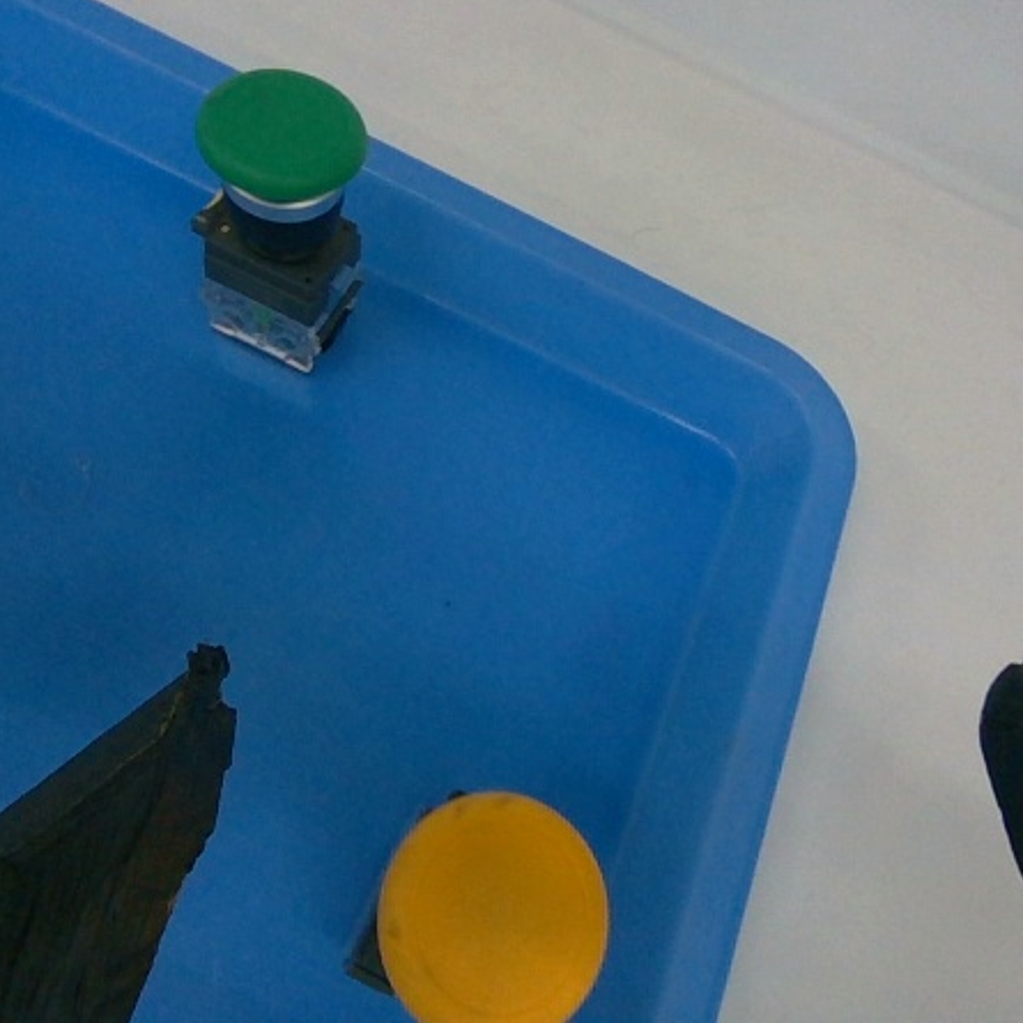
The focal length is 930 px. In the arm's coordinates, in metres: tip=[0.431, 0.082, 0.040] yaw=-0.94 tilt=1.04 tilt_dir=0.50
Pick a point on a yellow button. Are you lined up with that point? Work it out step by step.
Yellow button: pixel (490, 911)
Going straight down, the gripper lands at: (496, 808)
Gap right in the image ≈ 0.000 m
Gap up in the image ≈ -0.016 m
Image right, in the arm's axes = (cos(yaw), sin(yaw)) = (cos(-0.94), sin(-0.94)) = (0.590, -0.808)
Image up, in the arm's axes = (-sin(yaw), cos(yaw)) = (0.808, 0.590)
Move = gap right × image right + gap up × image up = 0.000 × (0.590, -0.808) + (-0.016) × (0.808, 0.590) = (-0.013, -0.009) m
Goal = tip + move = (0.431, 0.082) + (-0.013, -0.009) = (0.418, 0.073) m
Distance to move = √((-0.013)² + (-0.009)²) = 0.016 m
Lined up (within 0.02 m)? 0.016 < 0.02, so yes
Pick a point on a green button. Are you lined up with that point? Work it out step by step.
Green button: pixel (281, 136)
Going straight down, the gripper lands at: (496, 808)
Gap right in the image ≈ -0.055 m
Gap up in the image ≈ 0.140 m
Image right, in the arm's axes = (cos(yaw), sin(yaw)) = (cos(-0.94), sin(-0.94)) = (0.590, -0.808)
Image up, in the arm's axes = (-sin(yaw), cos(yaw)) = (0.808, 0.590)
Move = gap right × image right + gap up × image up = -0.055 × (0.590, -0.808) + 0.140 × (0.808, 0.590) = (0.081, 0.127) m
Goal = tip + move = (0.431, 0.082) + (0.081, 0.127) = (0.512, 0.209) m
Distance to move = √(0.081² + 0.127²) = 0.151 m
Lined up (within 0.02 m)? 0.151 ≥ 0.02, so no
